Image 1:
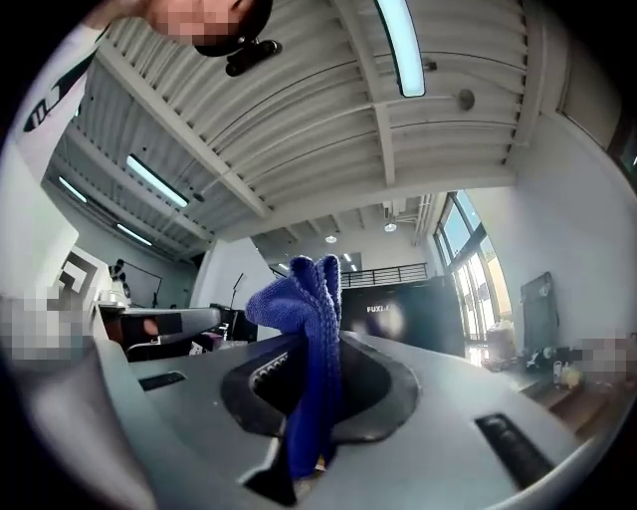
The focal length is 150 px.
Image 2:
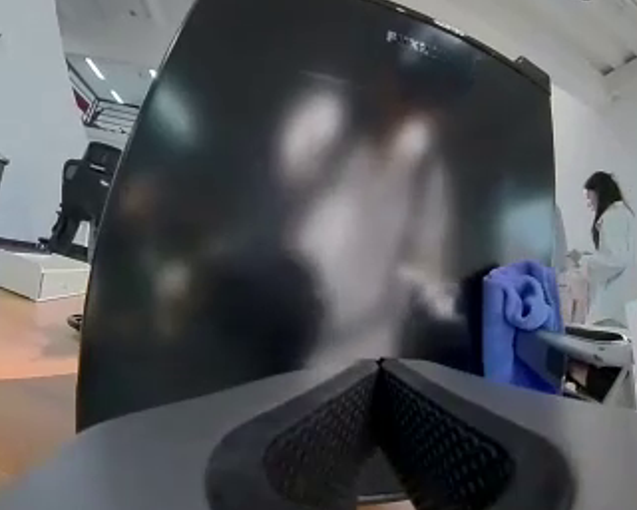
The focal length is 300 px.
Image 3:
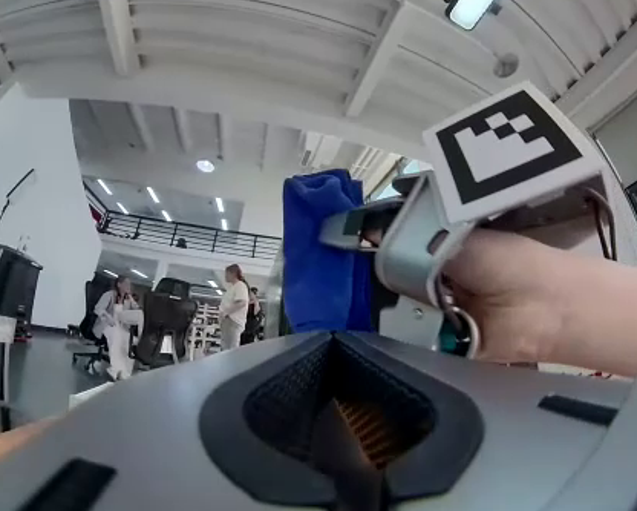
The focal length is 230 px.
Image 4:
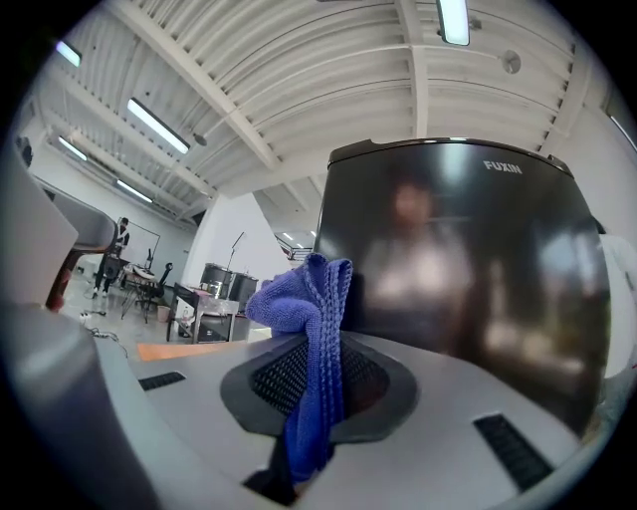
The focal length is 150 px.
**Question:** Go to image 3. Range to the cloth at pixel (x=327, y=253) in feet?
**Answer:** 0.6 ft

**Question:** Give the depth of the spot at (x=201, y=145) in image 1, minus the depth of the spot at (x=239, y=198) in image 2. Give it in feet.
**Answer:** 3.5 ft

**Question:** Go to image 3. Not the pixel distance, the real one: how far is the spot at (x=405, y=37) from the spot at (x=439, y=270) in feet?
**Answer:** 6.4 ft

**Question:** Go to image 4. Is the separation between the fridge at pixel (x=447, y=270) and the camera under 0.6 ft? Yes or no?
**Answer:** yes

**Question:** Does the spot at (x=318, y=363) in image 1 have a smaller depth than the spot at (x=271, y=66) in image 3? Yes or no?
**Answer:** yes

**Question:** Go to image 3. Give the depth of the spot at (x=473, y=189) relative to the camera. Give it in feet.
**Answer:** 0.3 ft

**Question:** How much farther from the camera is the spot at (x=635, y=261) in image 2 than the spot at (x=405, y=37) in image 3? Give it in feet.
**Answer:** 1.1 ft

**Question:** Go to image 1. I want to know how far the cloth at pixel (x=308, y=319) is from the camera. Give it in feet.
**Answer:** 0.3 ft

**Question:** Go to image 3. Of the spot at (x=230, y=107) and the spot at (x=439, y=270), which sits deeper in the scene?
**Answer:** the spot at (x=230, y=107)

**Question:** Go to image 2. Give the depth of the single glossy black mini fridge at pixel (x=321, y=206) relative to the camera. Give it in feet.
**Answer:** 0.7 ft

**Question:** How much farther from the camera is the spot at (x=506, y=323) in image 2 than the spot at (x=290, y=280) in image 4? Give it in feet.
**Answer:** 0.4 ft

